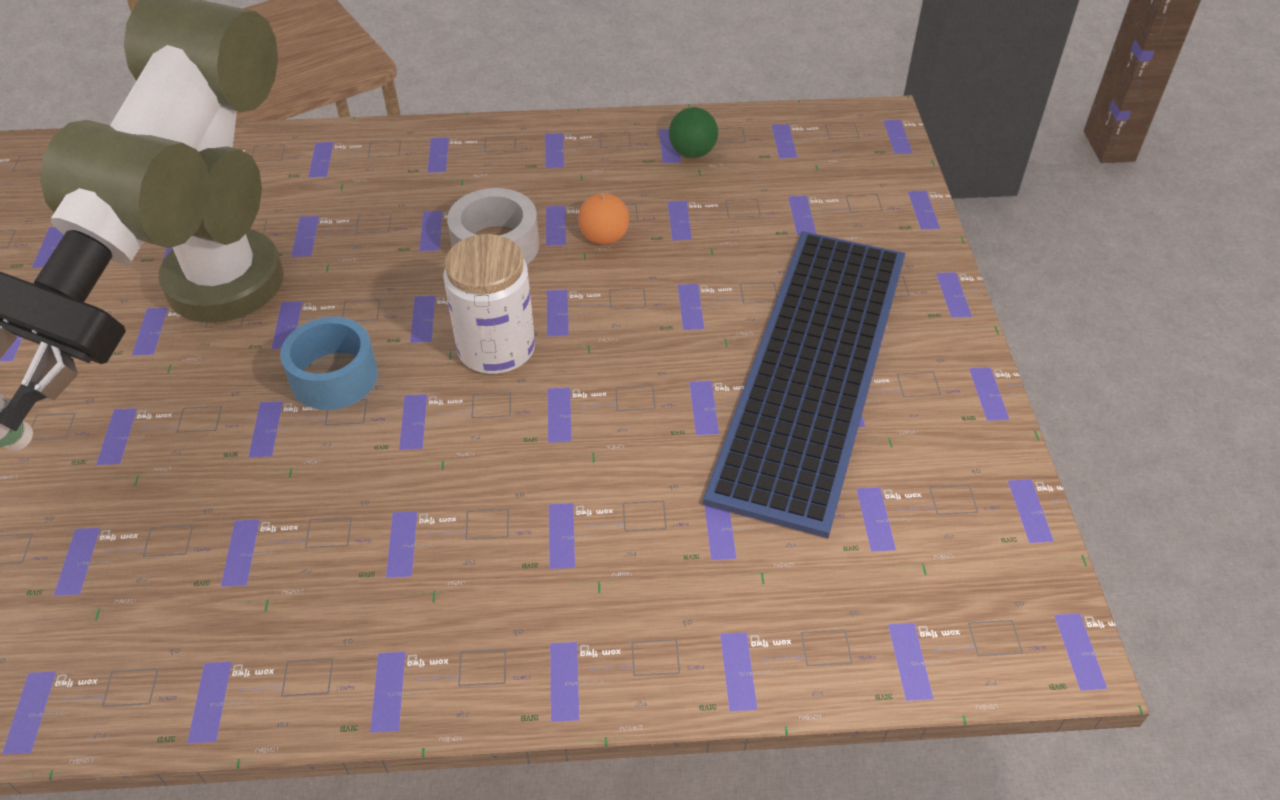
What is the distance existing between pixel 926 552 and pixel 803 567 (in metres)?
0.12

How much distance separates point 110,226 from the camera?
1079 mm

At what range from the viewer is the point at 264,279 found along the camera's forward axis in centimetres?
130.9

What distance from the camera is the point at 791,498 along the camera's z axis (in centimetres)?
112.4

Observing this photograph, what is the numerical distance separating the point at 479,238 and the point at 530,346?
136 mm

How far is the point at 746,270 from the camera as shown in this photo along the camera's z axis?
1.37m

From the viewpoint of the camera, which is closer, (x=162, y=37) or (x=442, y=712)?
(x=442, y=712)

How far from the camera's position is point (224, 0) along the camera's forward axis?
340.7 cm

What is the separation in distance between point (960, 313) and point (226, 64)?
0.86 metres

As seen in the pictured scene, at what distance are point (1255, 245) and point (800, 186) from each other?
1726 millimetres

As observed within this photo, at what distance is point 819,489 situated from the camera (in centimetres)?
113.1

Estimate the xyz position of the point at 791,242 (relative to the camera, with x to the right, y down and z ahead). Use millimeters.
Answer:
(190, -197, 1400)

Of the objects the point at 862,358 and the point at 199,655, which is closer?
the point at 199,655

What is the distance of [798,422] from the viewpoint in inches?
46.65

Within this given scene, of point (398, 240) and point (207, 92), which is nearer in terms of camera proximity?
point (207, 92)

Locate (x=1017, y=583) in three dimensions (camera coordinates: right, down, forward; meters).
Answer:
(0.363, 0.176, 1.074)

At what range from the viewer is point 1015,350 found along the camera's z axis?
2434mm
